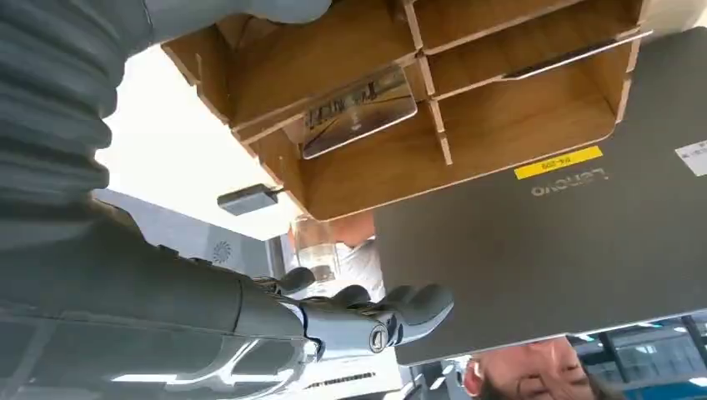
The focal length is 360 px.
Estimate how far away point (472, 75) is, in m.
0.184
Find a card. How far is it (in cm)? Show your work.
Position in the image: (358, 112)
Edge pixels: (303, 133), (409, 88)
Apparent span = √((409 − 303)² + (133 − 88)²) = 115 px
Real span ≈ 5.5 cm
Distance = focal length × real span ÷ apparent span = 360 × 5.5 ÷ 115 = 17.2 cm
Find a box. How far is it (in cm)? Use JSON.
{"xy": [500, 142], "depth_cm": 22.4}
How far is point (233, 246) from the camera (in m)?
1.567
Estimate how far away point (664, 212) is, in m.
0.276
